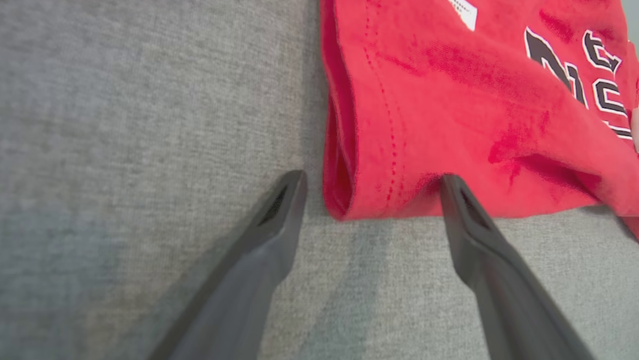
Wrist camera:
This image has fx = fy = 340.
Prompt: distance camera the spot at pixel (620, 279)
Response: 21.2 cm.

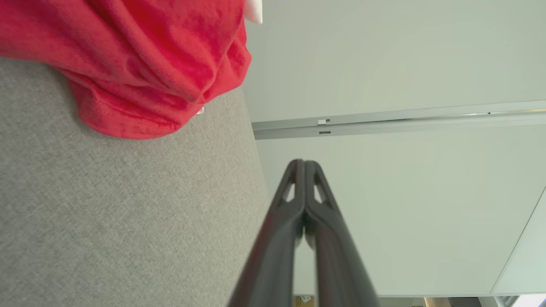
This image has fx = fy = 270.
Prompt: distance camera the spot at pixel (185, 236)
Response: 24.2 cm.

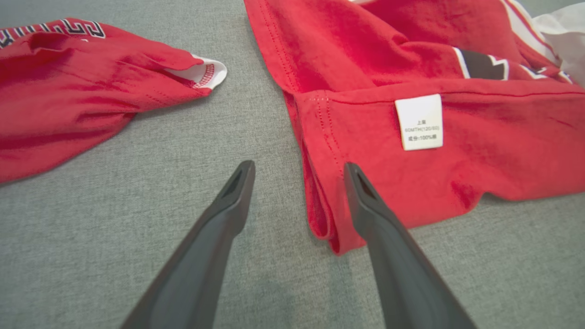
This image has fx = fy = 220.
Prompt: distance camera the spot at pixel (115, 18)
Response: 19.7 cm.

